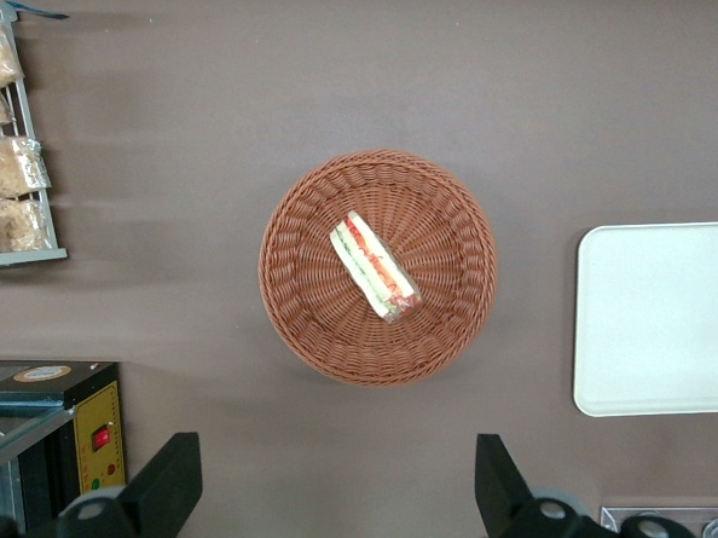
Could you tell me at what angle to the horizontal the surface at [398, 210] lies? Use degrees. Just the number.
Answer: 2
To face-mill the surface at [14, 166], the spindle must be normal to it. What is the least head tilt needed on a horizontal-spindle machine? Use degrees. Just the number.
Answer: 84
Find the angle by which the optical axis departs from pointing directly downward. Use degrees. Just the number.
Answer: 7
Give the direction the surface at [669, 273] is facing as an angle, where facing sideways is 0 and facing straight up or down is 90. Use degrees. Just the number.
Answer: 90
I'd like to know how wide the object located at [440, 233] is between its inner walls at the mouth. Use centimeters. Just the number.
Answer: 27.5
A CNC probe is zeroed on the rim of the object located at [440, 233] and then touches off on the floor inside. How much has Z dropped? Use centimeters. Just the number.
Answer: 4.4
